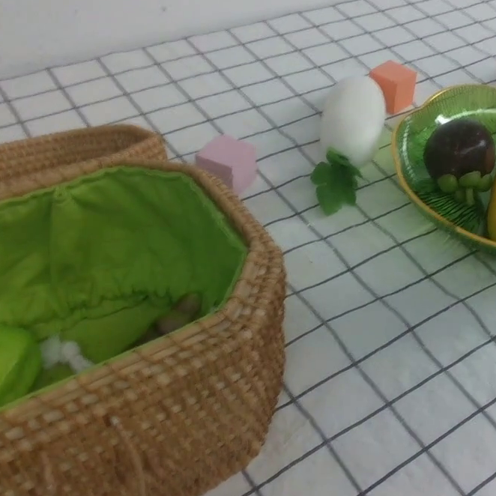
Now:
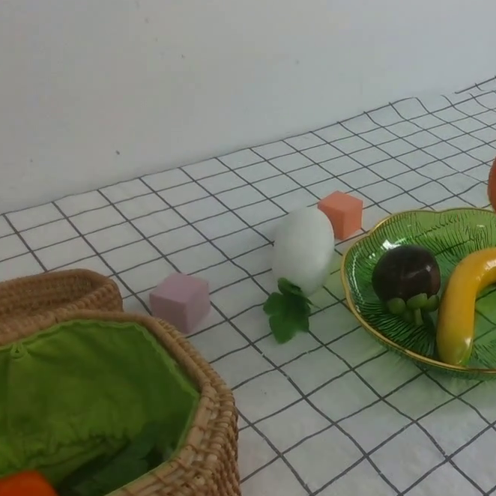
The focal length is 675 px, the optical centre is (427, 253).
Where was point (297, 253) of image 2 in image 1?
[347, 123]
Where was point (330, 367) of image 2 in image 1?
[376, 241]
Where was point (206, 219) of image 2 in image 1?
[253, 84]
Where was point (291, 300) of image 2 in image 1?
[338, 172]
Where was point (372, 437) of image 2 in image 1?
[417, 313]
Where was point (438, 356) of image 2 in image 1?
[489, 236]
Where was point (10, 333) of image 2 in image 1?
[54, 176]
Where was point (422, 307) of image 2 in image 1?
[475, 186]
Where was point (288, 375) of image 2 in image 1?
[334, 247]
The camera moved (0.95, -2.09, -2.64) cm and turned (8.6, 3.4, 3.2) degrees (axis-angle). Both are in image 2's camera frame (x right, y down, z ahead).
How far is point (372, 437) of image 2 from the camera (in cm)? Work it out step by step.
Same point in image 1: (417, 313)
Lens distortion: small
Without the rotation = (417, 313) rotated by (-8.6, -3.4, -3.2) degrees = (382, 419)
Shift in y = 419 − 437 = -18 px
Pixels from centre = 419 − 253 = 166 px
Depth = (focal length × move down − pixels from centre × move ahead) ÷ shift = (675 × (-2.09) − 166 × (-2.64)) ÷ (-18) = (-1410.75 − (-438.24)) ÷ (-18) = -972.51 ÷ (-18) = 54.0 cm
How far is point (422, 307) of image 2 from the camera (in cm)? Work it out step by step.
Same point in image 1: (475, 186)
Lens distortion: small
Without the rotation = (475, 186) rotated by (-8.6, -3.4, -3.2) degrees = (434, 286)
Shift in y = 286 − 307 = -21 px
Pixels from centre = 286 − 253 = 33 px
Depth = (focal length × move down − pixels from centre × move ahead) ÷ shift = (675 × (-2.09) − 33 × (-2.64)) ÷ (-21) = (-1410.75 − (-87.12)) ÷ (-21) = -1323.63 ÷ (-21) = 63.0 cm
